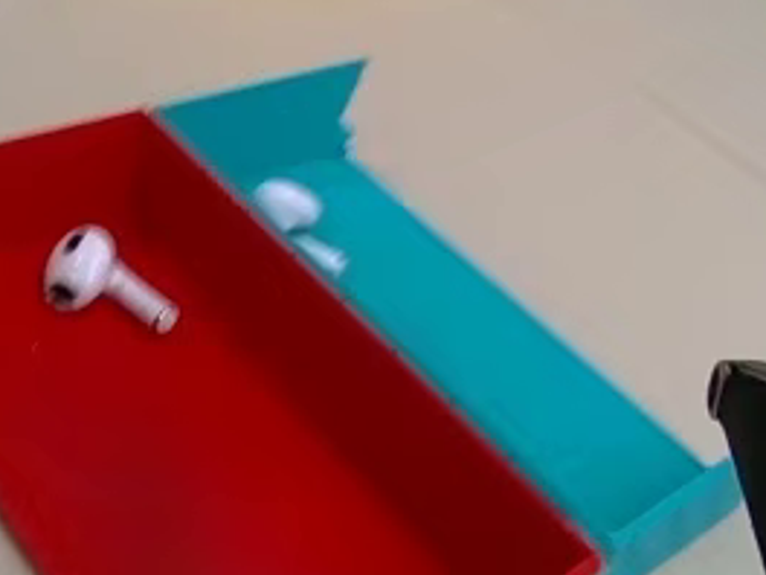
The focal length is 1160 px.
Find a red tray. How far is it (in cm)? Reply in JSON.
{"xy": [294, 556], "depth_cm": 24.2}
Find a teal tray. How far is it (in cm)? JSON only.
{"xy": [622, 477], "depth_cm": 28.1}
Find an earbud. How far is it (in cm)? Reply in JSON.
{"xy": [85, 271], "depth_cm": 27.2}
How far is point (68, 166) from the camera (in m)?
0.282
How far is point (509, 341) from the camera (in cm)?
31.1
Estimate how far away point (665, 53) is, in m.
0.472
